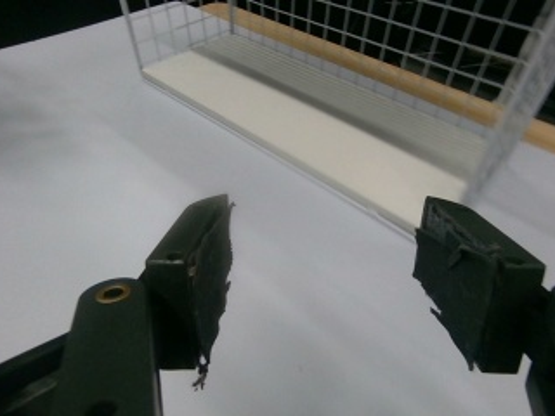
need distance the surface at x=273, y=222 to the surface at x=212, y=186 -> 0.070 meters.
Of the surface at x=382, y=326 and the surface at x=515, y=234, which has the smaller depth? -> The surface at x=382, y=326.
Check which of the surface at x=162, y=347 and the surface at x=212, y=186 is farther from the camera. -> The surface at x=212, y=186.
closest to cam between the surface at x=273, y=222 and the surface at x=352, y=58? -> The surface at x=273, y=222.
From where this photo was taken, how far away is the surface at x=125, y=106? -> 0.430 meters.
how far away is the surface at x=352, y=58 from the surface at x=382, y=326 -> 0.381 meters.
